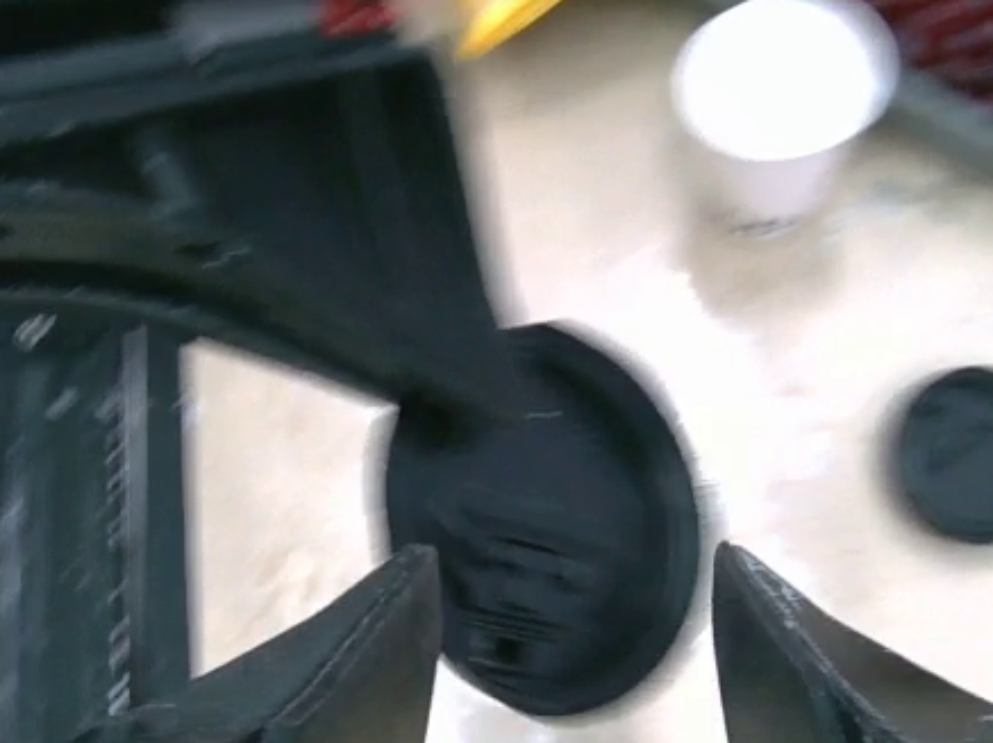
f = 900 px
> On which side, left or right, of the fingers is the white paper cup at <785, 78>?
Right
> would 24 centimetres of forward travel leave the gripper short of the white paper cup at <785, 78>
Yes
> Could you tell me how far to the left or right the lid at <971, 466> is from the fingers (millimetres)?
Right: 205 millimetres
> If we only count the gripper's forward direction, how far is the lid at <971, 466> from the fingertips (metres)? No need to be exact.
Approx. 0.21 metres
